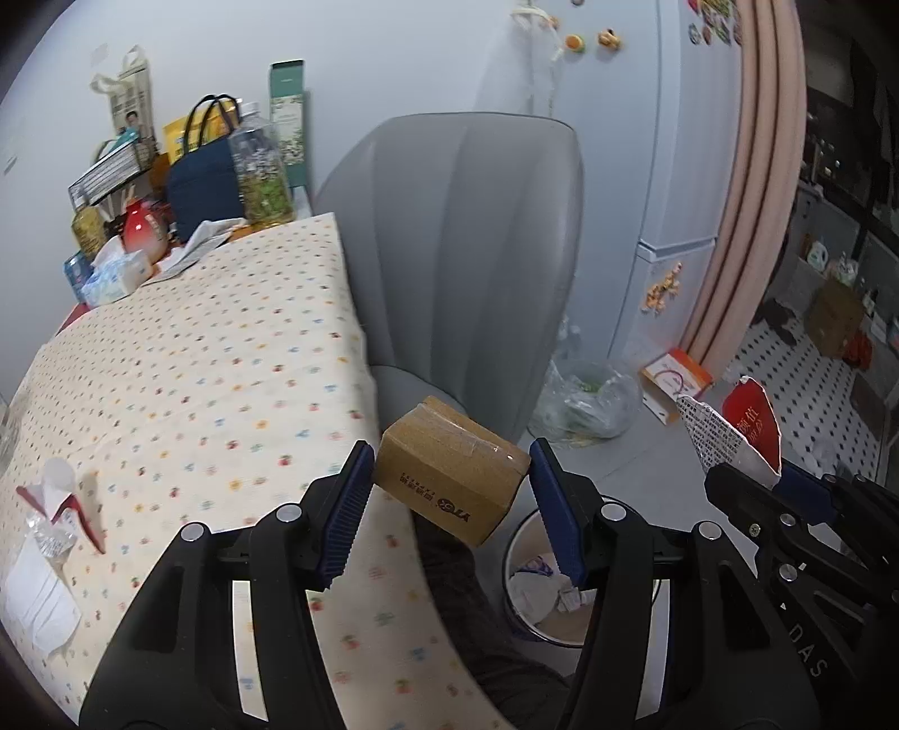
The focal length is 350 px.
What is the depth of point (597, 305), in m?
1.012
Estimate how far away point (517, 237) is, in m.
0.382
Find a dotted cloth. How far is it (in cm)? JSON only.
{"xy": [201, 396], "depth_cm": 22.3}
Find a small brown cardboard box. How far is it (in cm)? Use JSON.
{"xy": [450, 470], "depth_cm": 10.1}
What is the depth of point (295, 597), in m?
0.049
